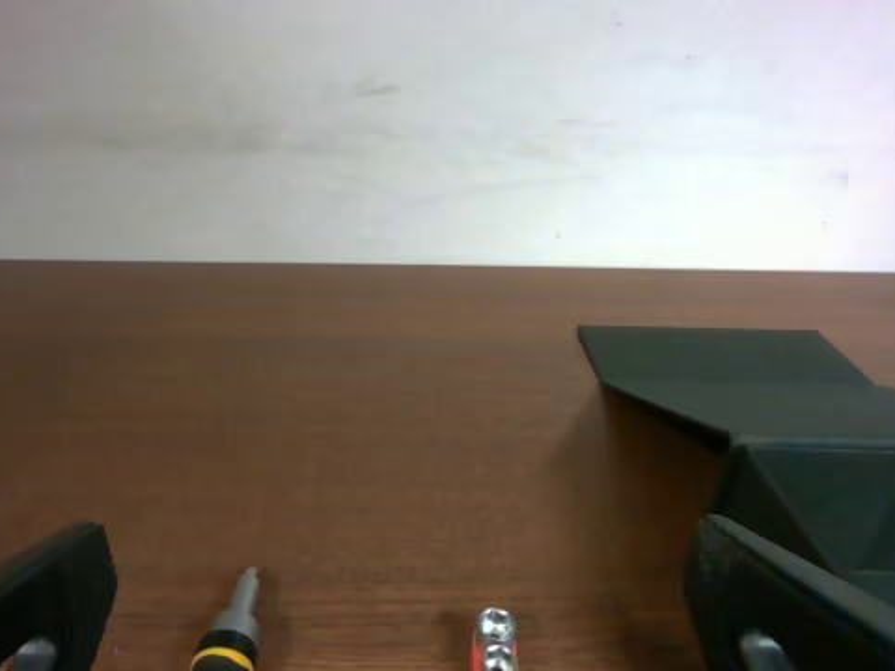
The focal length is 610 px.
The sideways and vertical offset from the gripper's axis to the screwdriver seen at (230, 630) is 0.070 meters left and 0.143 meters down.
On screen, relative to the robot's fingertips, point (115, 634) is lower.
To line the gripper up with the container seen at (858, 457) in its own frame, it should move 0.200 meters right and 0.090 meters down.
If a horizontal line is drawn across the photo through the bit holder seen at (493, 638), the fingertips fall above it.
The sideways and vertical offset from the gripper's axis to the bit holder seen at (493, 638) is 0.037 meters right and 0.146 meters down.
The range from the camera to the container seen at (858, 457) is 0.262 meters.
